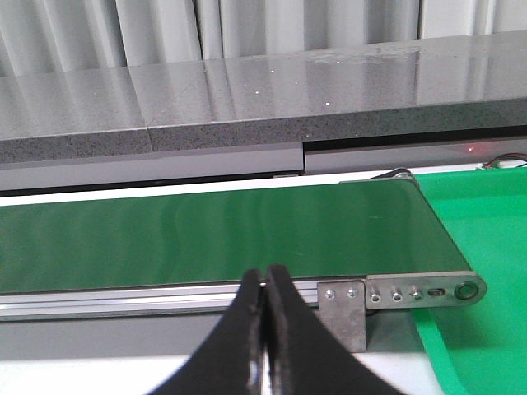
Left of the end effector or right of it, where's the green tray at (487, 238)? Right, no doubt.
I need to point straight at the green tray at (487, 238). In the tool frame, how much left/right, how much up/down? It's 234 millimeters right and 131 millimeters down in the gripper's frame.
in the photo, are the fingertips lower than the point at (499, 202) Yes.
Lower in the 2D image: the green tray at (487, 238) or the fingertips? In the 2D image, the fingertips appear lower than the green tray at (487, 238).
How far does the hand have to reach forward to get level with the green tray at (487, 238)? 290 millimeters or so.
